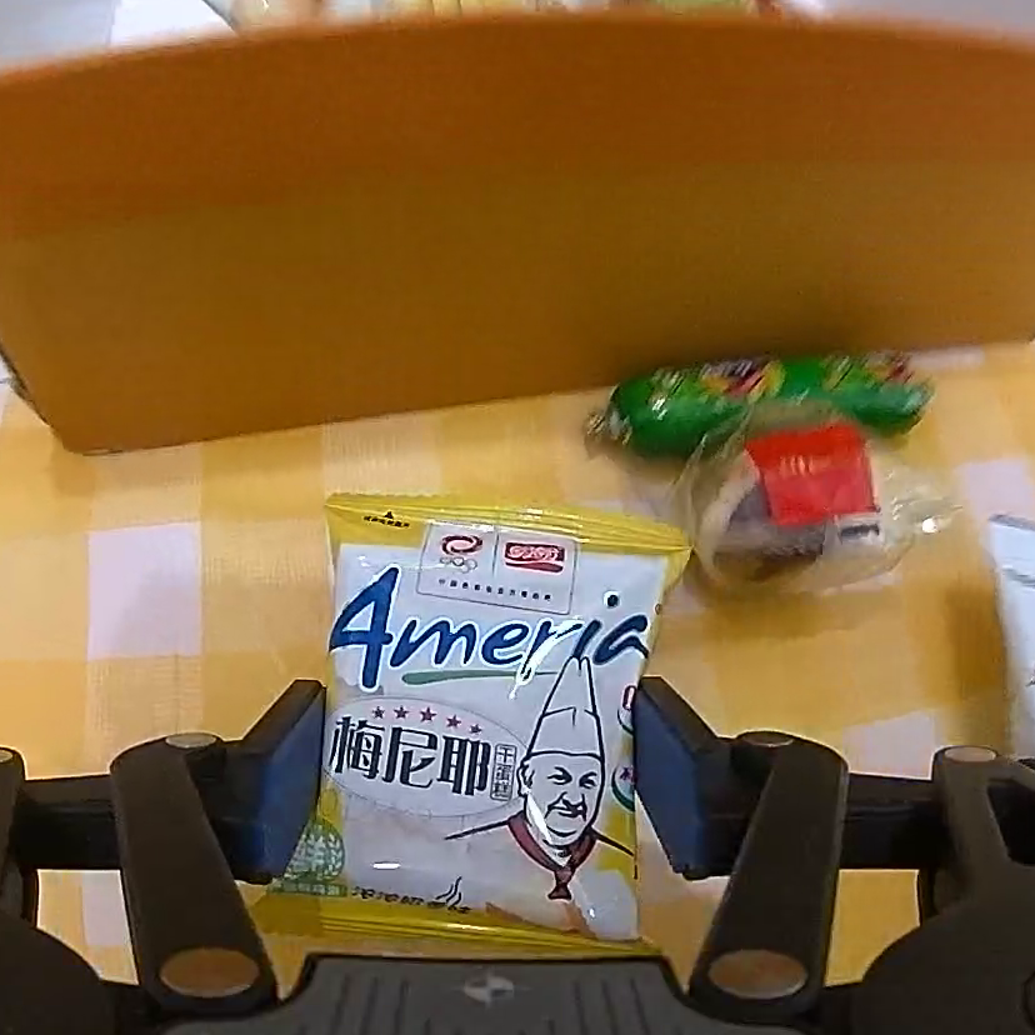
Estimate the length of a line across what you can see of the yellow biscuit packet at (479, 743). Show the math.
True size ≈ 6.5 cm
Endpoints: (460, 907), (508, 508)
Size in the image = √((508 − 460)² + (907 − 508)²) = 402 px
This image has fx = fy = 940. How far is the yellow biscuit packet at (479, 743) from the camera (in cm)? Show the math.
Distance from the camera = focal length × true size ÷ size in the image = 940 × 6.5 ÷ 402 = 15.2 cm
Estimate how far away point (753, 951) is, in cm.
6.3
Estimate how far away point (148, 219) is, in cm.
15.3
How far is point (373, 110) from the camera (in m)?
0.14
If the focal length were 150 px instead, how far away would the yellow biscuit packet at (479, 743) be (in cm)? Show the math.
Distance from the camera = focal length × true size ÷ size in the image = 150 × 6.5 ÷ 402 = 2.4 cm
